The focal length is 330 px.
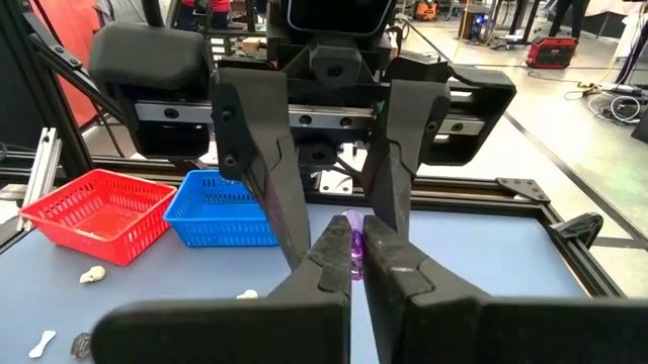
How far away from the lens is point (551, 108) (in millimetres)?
3255

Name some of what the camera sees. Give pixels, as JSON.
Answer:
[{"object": "trinket", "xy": [353, 243]}]

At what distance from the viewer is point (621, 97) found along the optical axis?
301.9 cm

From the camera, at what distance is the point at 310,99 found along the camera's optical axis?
163 mm

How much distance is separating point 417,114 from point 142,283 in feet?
1.251

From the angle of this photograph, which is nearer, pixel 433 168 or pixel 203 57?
pixel 203 57

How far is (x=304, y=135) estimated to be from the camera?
181mm

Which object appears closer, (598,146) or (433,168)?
(433,168)

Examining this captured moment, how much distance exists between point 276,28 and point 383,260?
130 millimetres

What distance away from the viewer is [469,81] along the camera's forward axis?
0.155 m

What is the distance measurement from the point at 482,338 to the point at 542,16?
5717mm

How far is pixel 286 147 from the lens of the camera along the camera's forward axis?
12.8 centimetres

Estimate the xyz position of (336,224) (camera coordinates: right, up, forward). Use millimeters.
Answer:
(4, -13, 97)

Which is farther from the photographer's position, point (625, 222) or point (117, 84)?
point (625, 222)

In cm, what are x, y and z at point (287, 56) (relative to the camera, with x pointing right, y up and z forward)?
(-1.7, 6.0, 15.8)

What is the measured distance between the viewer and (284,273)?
402 millimetres

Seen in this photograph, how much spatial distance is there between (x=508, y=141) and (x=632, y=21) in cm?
221.4

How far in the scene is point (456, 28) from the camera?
5.007m
